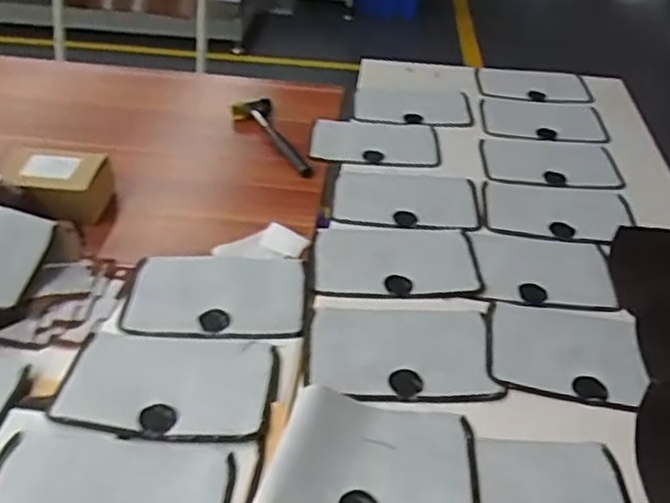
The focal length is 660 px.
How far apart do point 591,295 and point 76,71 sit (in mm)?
948

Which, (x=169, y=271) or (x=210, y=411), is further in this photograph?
(x=169, y=271)

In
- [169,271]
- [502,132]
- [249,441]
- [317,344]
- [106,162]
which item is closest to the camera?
[249,441]

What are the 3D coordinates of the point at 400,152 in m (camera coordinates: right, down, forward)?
(0.106, -0.160, 1.065)

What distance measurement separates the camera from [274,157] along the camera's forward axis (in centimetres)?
104.2

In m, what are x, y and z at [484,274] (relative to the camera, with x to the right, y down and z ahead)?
(0.197, 0.030, 0.868)

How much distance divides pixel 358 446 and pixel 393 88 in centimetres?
82.1

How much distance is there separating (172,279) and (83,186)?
18.7 centimetres

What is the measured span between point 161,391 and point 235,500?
145mm

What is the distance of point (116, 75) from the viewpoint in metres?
1.195

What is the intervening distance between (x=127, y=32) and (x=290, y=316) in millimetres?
2236

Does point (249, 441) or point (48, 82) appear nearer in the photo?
point (249, 441)

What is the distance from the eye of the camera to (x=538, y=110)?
1171mm

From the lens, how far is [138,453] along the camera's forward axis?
63.4 cm

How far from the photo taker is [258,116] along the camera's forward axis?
1.127 m

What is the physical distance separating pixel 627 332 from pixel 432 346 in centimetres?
23.4

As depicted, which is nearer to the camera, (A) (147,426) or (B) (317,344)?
(A) (147,426)

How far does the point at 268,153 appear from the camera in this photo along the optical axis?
105.4 centimetres

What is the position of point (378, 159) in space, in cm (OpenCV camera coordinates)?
(7.1, -15.0, 106.9)

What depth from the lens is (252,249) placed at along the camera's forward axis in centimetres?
87.8

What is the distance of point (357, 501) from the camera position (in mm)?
604

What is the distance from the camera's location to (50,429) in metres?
0.640

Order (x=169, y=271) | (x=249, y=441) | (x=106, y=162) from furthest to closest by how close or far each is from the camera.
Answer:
(x=106, y=162) → (x=169, y=271) → (x=249, y=441)
